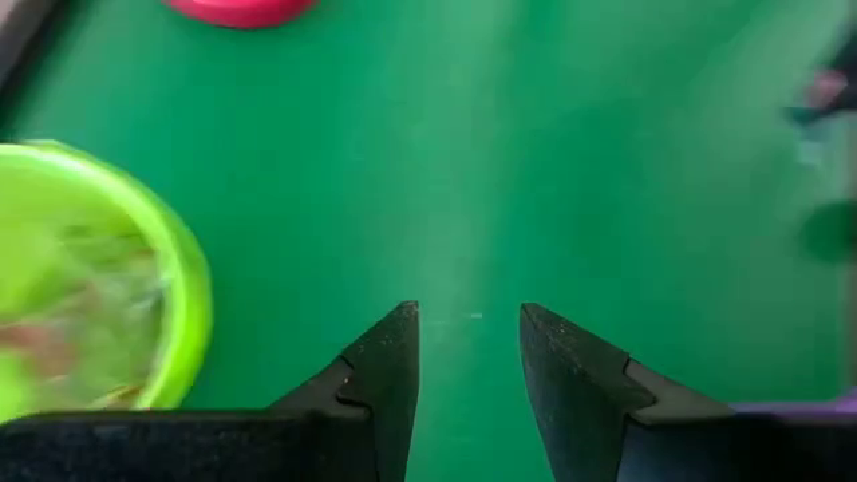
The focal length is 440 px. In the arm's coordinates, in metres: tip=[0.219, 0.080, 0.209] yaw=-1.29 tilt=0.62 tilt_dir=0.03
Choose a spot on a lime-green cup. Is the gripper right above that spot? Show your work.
Lime-green cup: at (60, 186)
Where the gripper would land: (395, 344)
Error right in the picture ≈ -0.175 m
Error up in the picture ≈ 0.072 m
Picture right, in the arm's axes = (cos(yaw), sin(yaw)) = (cos(-1.29), sin(-1.29)) = (0.277, -0.961)
Picture up, in the arm's axes = (-sin(yaw), cos(yaw)) = (0.961, 0.277)
Move = error right × picture right + error up × picture up = -0.175 × (0.277, -0.961) + 0.072 × (0.961, 0.277) = (0.021, 0.188) m
Target = tip + move = (0.219, 0.080) + (0.021, 0.188) = (0.240, 0.268) m
Length of the move = √(0.021² + 0.188²) = 0.189 m
Lined up (within 0.02 m)? 0.189 ≥ 0.02, so no
